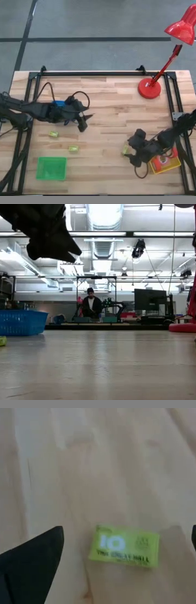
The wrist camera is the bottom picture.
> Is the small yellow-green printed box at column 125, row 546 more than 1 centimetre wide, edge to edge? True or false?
true
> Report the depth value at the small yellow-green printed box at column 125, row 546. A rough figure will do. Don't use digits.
fourteen centimetres
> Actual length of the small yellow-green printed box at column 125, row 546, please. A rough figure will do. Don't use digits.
five centimetres
